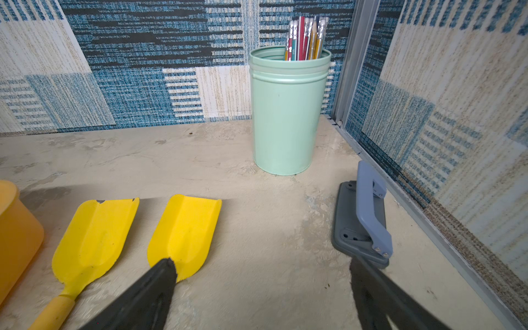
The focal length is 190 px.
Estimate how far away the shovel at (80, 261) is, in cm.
21.5
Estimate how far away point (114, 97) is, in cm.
43.4
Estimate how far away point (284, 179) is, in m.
0.306
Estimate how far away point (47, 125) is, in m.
0.444
